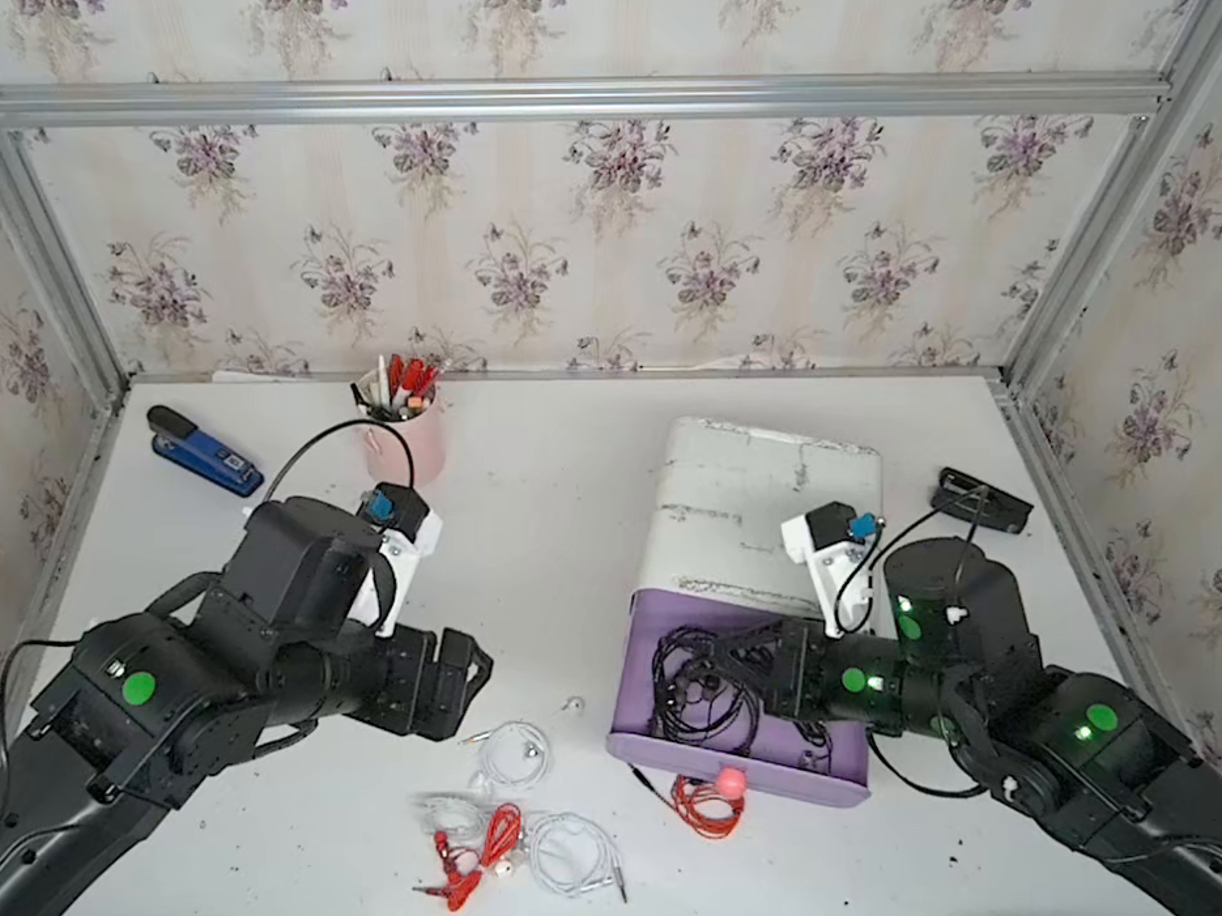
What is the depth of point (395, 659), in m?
0.584
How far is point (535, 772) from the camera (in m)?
0.891
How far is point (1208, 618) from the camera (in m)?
0.954
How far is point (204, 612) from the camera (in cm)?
49.1
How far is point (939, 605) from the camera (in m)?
0.538
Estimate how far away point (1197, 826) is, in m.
0.470
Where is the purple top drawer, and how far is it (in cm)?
(675, 704), 77.0 cm
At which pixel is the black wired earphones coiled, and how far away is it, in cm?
(814, 733), 76.7 cm
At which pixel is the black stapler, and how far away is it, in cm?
(957, 491), 109.3 cm
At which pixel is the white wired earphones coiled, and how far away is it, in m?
(570, 852), 0.852 m
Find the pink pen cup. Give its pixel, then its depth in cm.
(425, 433), 105.1 cm
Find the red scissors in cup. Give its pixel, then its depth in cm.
(413, 376), 106.2 cm
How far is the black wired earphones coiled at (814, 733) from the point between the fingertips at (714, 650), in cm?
12.8
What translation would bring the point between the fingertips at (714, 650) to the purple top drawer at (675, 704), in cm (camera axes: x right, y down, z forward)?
-2.2, 5.4, 5.3
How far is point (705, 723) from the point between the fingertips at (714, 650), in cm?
5.5
